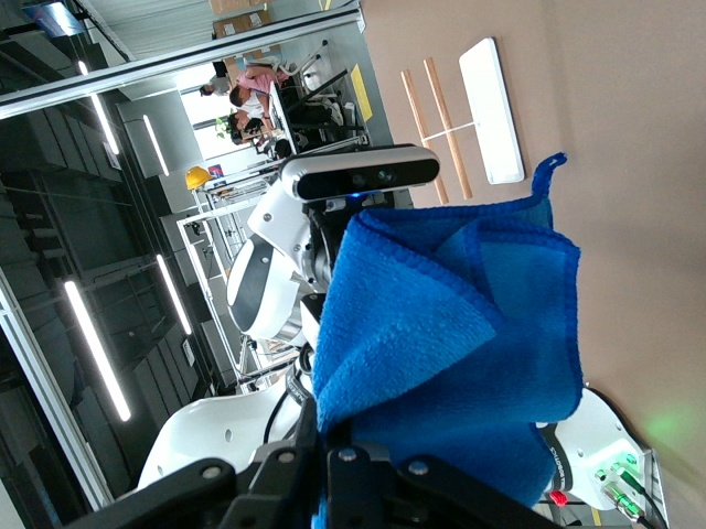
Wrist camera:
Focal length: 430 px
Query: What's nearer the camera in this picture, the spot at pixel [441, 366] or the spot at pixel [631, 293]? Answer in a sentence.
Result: The closer one is the spot at pixel [441, 366].
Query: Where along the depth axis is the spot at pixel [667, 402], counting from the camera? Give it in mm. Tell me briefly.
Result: Roughly 597 millimetres from the viewpoint.
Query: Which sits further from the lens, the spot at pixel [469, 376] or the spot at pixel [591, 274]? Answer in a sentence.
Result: The spot at pixel [591, 274] is more distant.
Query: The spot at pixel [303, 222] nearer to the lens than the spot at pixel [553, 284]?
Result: No.
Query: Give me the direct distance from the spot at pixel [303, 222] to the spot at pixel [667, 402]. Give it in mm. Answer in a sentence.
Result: The distance is about 604 millimetres.
